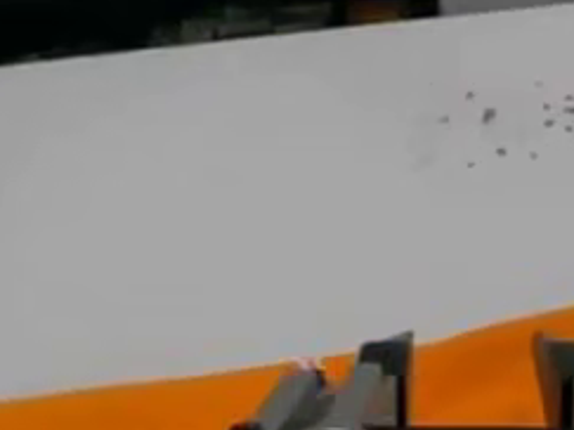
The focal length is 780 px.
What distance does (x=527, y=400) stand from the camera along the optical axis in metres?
0.317

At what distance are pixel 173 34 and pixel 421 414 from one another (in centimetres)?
193.9

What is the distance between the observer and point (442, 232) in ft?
1.379

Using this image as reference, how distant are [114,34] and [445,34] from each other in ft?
5.946

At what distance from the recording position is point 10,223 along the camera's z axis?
54.9cm

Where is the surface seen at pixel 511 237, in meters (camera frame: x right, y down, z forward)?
(0.119, 0.012, 0.401)

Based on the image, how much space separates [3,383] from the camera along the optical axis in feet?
1.423

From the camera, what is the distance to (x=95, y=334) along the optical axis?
44.0cm

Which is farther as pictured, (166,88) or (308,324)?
(166,88)

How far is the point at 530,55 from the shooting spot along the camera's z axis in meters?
0.533

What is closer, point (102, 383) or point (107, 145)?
point (102, 383)

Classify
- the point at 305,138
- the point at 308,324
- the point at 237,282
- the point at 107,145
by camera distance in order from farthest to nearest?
the point at 107,145 > the point at 305,138 > the point at 237,282 > the point at 308,324

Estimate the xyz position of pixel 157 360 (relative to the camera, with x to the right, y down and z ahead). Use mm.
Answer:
(-62, 72, 412)

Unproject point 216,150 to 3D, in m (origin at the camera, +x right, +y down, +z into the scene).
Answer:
(-0.046, -0.045, 0.549)

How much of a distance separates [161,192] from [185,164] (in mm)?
29

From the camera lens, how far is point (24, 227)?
0.539 m

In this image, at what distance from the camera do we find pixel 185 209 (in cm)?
50.5

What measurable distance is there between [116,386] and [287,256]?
0.359 feet

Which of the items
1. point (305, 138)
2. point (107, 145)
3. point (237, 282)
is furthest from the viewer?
point (107, 145)

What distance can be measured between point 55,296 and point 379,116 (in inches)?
8.93

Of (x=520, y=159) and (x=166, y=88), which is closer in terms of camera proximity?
(x=520, y=159)

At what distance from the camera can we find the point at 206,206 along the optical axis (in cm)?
50.1

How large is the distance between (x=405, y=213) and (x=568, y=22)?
232 mm
